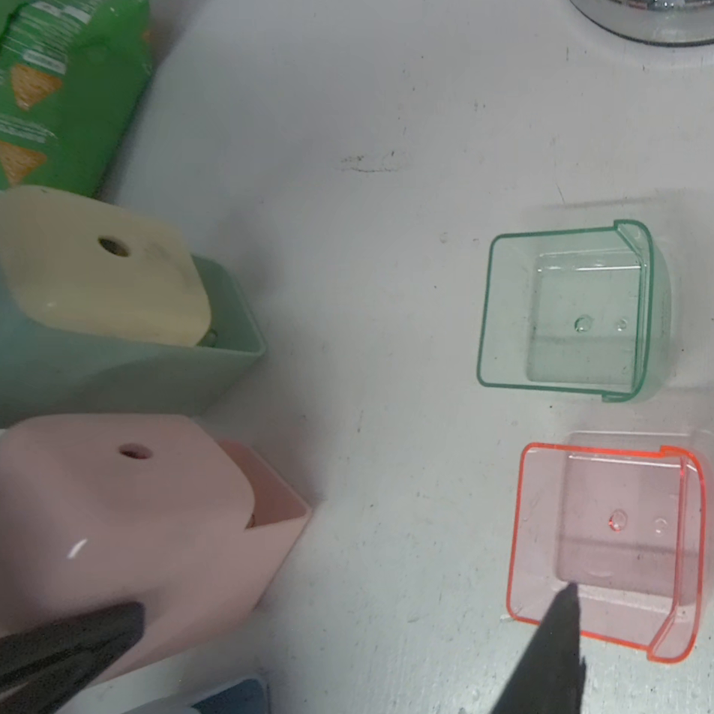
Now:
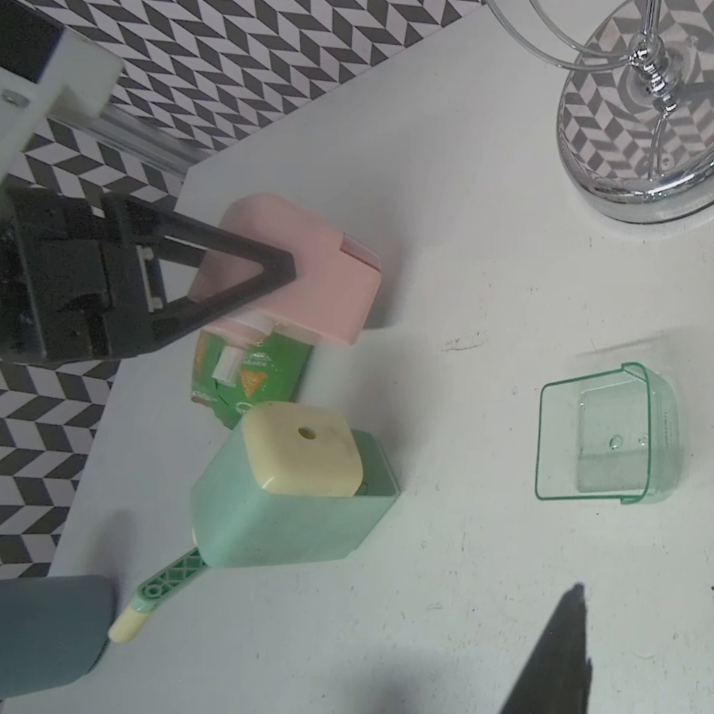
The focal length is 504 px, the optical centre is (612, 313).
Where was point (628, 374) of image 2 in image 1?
[618, 238]
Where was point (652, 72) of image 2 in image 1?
out of view
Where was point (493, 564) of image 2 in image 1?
[401, 453]
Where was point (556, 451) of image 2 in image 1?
[499, 324]
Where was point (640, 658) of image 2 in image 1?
[591, 577]
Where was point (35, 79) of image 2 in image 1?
out of view
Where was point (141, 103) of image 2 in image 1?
out of view
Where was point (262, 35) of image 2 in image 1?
out of view
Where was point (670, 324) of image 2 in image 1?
[671, 183]
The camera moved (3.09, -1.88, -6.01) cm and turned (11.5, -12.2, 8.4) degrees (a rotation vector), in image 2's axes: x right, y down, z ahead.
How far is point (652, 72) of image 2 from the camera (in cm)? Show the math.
Same point in image 1: out of view, so can't triangulate
Depth ≈ 27.3 cm
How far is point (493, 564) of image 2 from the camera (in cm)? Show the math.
Same point in image 1: (401, 453)
Lens distortion: small, but non-square pixels can throw off triangulation
Depth ≈ 25.5 cm
